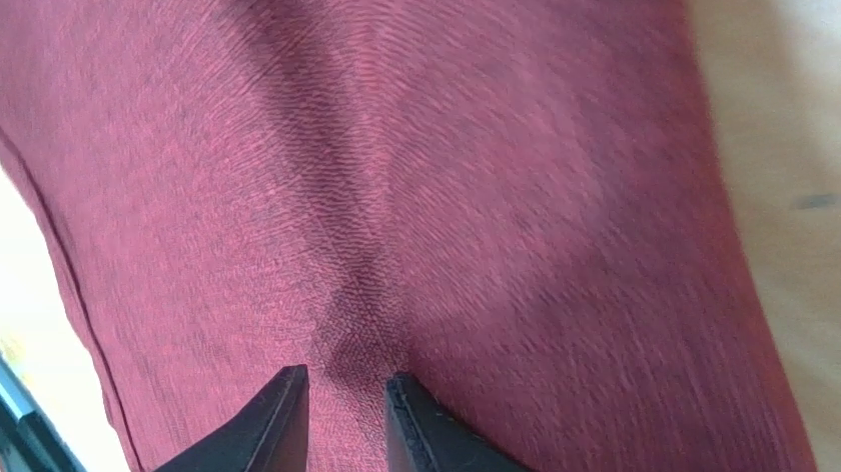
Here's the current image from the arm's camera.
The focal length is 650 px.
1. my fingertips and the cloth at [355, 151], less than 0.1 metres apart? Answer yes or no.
Yes
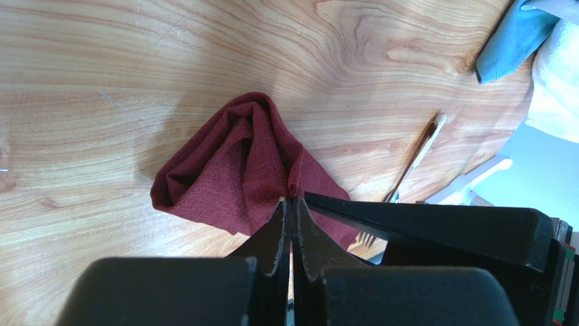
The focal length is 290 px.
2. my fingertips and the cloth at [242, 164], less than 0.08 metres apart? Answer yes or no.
Yes
